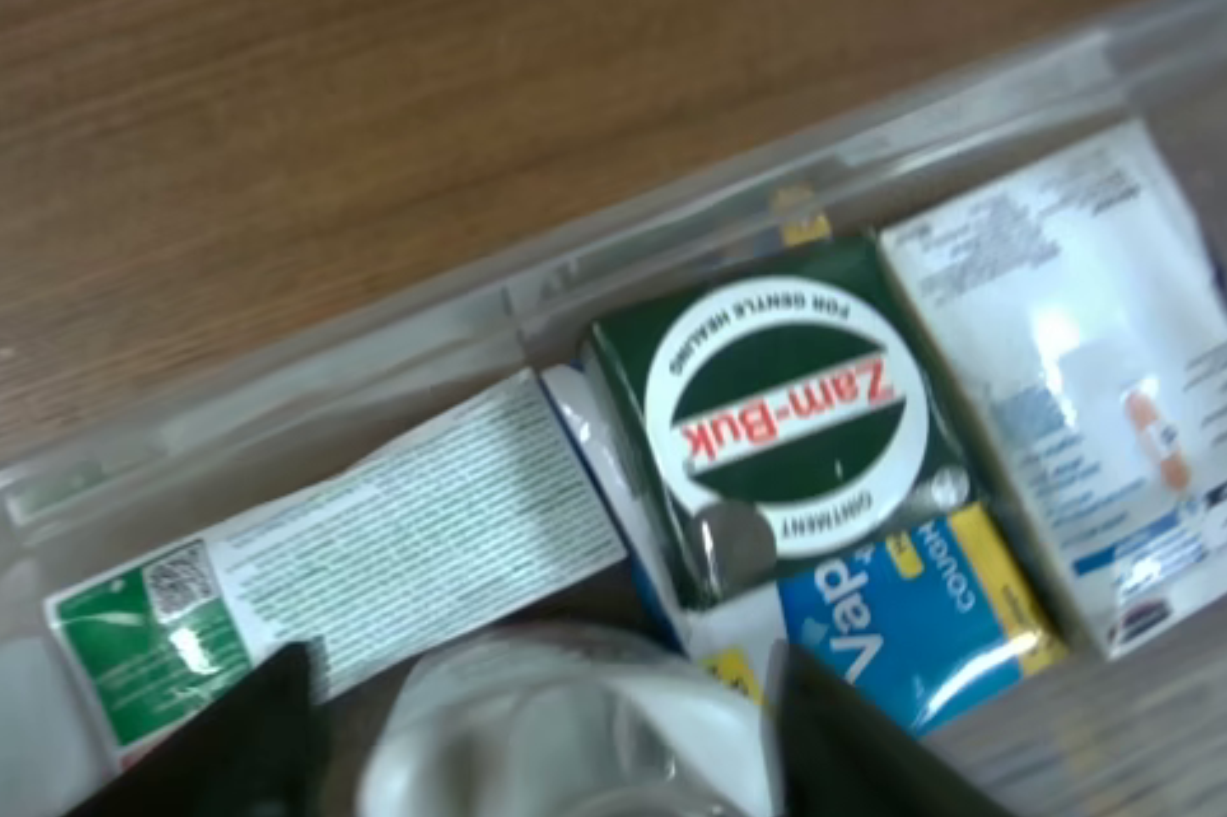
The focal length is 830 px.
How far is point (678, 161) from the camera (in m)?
0.238
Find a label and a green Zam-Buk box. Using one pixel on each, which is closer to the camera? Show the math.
Label: at (372, 566), depth ≈ 18.2 cm
Green Zam-Buk box: at (790, 454), depth ≈ 16.1 cm
Depths: 16.1 < 18.2
Closer: green Zam-Buk box
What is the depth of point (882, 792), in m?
0.064
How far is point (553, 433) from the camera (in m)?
0.192
